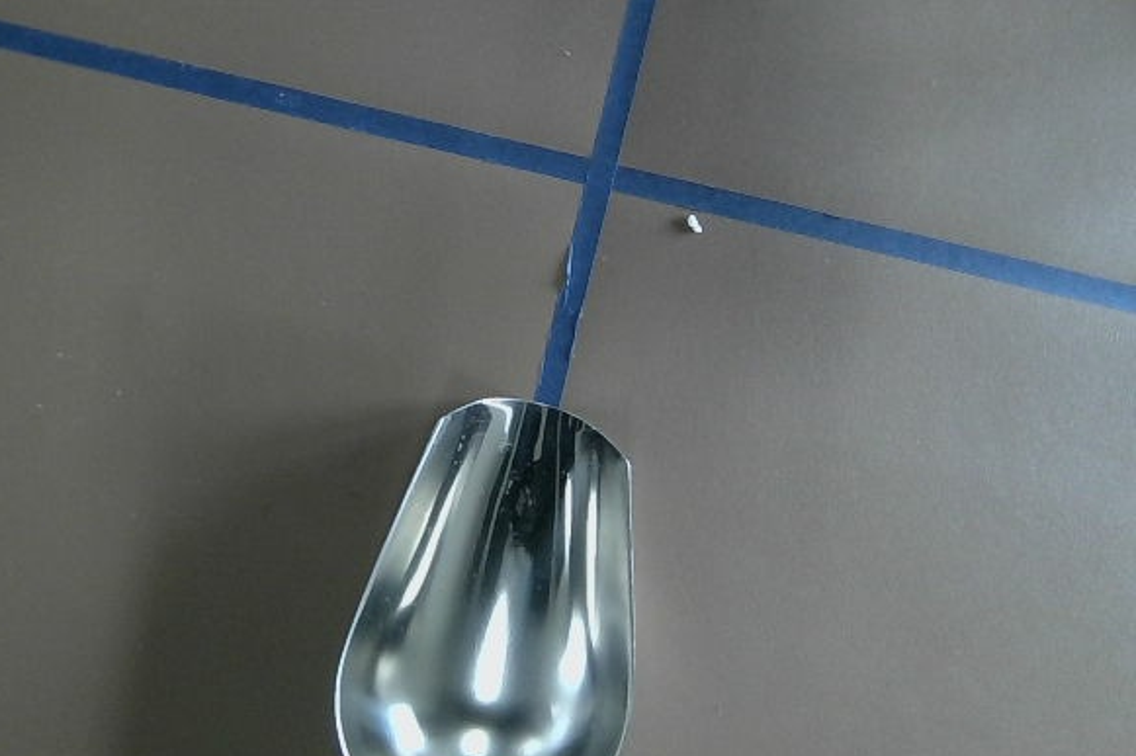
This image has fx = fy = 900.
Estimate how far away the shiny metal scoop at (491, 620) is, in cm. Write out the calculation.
Physical span ≈ 9.7 cm
Edge pixels: (354, 620), (632, 620)
Apparent span = 632 - 354 = 278 px
Depth = focal length × physical span / apparent span = 900 × 9.7 / 278 = 31.4 cm
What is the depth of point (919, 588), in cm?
34.2
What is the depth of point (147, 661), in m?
0.34
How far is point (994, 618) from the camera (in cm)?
34.3
